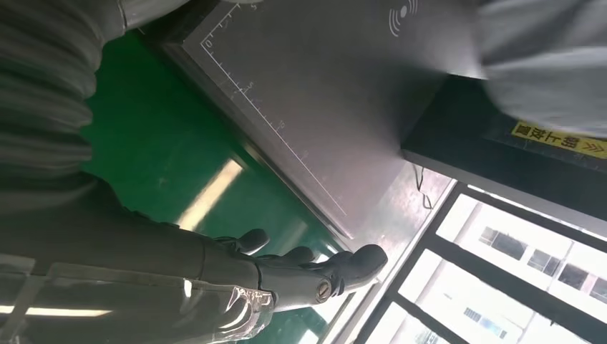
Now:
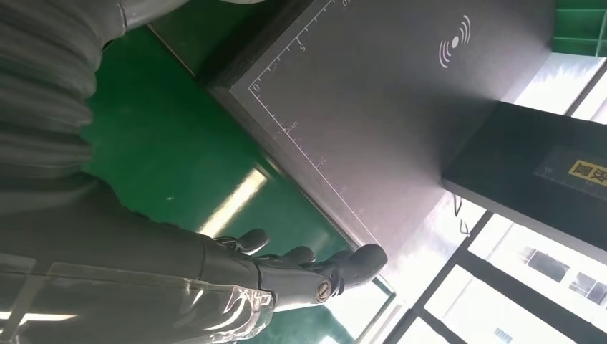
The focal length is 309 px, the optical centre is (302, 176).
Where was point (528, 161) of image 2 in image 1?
[477, 126]
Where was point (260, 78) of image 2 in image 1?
[212, 34]
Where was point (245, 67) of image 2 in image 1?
[196, 23]
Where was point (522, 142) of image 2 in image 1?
[471, 110]
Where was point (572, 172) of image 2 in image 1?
[514, 132]
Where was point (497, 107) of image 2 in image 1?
[448, 80]
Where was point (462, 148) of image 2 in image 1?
[418, 119]
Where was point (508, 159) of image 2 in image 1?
[460, 126]
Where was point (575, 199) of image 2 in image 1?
[518, 157]
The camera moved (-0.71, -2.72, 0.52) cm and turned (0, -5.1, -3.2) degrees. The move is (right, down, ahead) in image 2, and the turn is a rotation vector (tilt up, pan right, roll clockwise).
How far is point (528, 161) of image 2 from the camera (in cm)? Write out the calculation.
Match in image 1: (477, 126)
Lens distortion: small
With the camera's turn undone = (477, 126) rotated by (0, 5.1, 3.2) degrees = (518, 134)
Shift in y = 134 - 161 = -27 px
Pixels from centre = 134 - 176 = -42 px
Depth = (focal length · move down - pixels from centre · move ahead) / shift = (309 · (-2.72) - (-42) · 0.52) / (-27) = (-840.48 - (-21.84)) / (-27) = -818.64 / (-27) = 30.3 cm
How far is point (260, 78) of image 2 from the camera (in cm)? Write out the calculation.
Match in image 1: (212, 34)
Lens distortion: small
With the camera's turn undone = (212, 34) rotated by (0, 5.1, 3.2) degrees = (249, 33)
Shift in y = 33 - 78 = -45 px
Pixels from centre = 33 - 176 = -143 px
Depth = (focal length · move down - pixels from centre · move ahead) / shift = (309 · (-2.72) - (-143) · 0.52) / (-45) = (-840.48 - (-74.36)) / (-45) = -766.12 / (-45) = 17.0 cm
